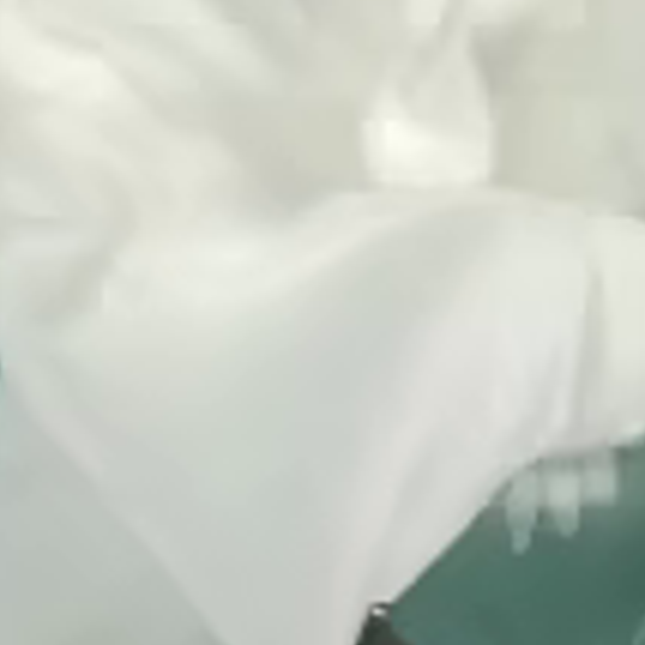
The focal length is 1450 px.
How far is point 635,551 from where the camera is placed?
0.473 metres

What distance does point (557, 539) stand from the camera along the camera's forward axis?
0.448m

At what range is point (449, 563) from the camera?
1.379 feet

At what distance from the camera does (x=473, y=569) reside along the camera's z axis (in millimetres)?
426

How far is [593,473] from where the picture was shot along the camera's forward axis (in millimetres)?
454

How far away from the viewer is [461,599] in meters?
0.425

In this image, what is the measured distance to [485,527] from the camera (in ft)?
1.402
